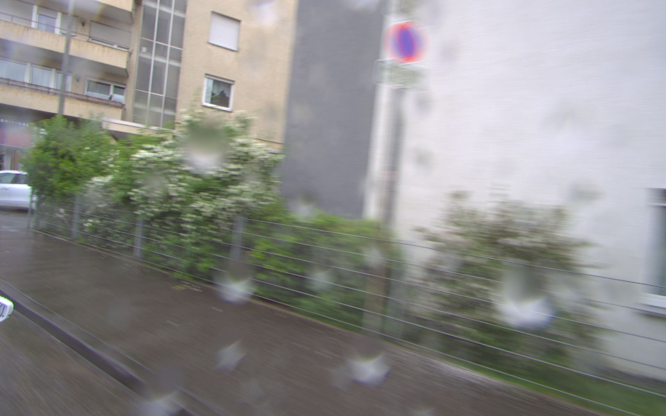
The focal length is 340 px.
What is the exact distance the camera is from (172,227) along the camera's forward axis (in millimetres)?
5851

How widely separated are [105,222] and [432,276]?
678 cm

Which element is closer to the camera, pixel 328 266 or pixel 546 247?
pixel 546 247

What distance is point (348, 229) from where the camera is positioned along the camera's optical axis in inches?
197

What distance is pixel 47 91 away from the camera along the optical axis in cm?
1609

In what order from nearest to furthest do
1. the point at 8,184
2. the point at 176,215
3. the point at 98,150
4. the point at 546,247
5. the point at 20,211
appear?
the point at 546,247 → the point at 176,215 → the point at 98,150 → the point at 8,184 → the point at 20,211

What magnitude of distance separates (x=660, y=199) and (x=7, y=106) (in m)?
22.3

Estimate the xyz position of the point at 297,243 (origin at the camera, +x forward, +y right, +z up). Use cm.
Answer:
(457, -49, -33)

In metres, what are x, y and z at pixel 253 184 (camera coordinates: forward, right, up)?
(5.09, -1.21, 0.48)

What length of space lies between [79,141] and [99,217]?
308 centimetres

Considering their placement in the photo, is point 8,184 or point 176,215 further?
point 8,184

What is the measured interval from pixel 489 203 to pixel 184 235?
5.06 metres

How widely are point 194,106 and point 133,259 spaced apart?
9.94 ft

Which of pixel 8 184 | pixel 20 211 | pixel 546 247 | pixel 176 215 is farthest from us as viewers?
pixel 20 211

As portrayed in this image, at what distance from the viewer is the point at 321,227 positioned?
4.71m

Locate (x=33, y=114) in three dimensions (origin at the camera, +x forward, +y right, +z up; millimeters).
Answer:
(16813, -14796, 4873)

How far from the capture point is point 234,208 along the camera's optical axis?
4.92 metres

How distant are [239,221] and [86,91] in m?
18.7

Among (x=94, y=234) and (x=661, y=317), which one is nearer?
(x=661, y=317)

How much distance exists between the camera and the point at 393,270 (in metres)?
4.19

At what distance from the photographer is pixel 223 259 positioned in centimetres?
528

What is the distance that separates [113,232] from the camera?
812 cm

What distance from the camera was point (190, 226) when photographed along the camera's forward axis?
17.9 ft
